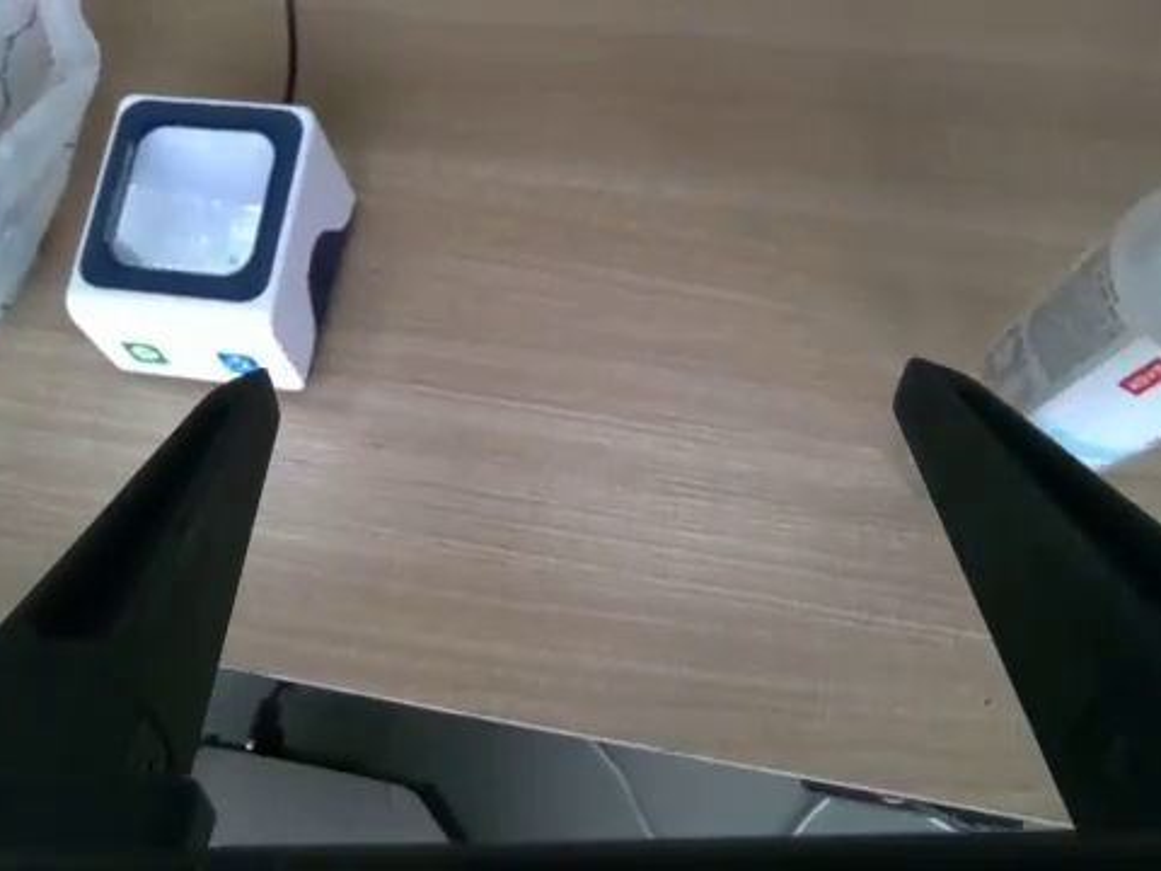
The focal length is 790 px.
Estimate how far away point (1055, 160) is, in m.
0.398
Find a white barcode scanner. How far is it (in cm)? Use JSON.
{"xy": [221, 204], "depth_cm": 34.1}
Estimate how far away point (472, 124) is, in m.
0.422
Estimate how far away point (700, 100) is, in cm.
42.3
